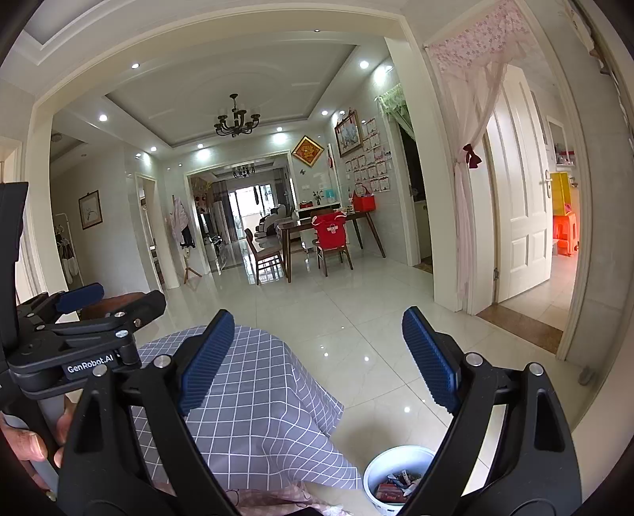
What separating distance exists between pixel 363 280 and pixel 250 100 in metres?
2.958

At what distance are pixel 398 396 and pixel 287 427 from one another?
37.55 inches

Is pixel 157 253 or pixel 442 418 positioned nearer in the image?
pixel 442 418

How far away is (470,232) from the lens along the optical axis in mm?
1413

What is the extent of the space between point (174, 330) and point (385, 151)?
3233 millimetres

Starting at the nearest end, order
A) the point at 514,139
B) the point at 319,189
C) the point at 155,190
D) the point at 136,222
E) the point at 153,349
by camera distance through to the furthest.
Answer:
the point at 153,349, the point at 514,139, the point at 136,222, the point at 155,190, the point at 319,189

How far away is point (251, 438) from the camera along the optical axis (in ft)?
0.920

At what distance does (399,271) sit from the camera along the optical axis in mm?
2806

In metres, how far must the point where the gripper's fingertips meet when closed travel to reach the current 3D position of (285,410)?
0.344

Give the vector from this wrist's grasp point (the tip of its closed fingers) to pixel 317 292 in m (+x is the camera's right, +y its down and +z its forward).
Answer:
(-0.012, 0.491, 2.560)

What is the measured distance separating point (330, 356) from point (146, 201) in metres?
3.999

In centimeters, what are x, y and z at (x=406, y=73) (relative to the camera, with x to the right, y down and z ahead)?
(67.3, -131.0, 144.6)

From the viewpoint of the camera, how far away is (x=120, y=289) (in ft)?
8.473

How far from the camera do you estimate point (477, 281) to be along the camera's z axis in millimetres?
1464

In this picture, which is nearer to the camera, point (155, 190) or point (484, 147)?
point (484, 147)

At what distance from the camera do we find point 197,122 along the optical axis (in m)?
3.199

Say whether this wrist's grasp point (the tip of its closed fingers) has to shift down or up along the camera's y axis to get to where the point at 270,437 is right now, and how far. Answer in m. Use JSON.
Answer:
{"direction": "down", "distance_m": 0.281}

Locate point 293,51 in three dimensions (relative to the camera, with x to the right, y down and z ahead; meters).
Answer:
(-0.270, -2.076, 2.003)

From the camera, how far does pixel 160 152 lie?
3.573m

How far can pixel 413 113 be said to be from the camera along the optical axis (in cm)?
156.1

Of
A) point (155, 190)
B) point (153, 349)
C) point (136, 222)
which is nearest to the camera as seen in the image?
point (153, 349)

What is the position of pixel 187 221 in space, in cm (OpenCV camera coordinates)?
(-244.8, -43.9, 408.9)

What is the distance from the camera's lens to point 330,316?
210.1cm

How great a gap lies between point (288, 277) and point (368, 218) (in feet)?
4.575

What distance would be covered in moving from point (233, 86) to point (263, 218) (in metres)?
2.911

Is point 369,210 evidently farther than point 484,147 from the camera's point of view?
Yes

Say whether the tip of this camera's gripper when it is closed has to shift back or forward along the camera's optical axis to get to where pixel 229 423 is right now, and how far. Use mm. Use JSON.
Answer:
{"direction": "forward", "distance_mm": 179}
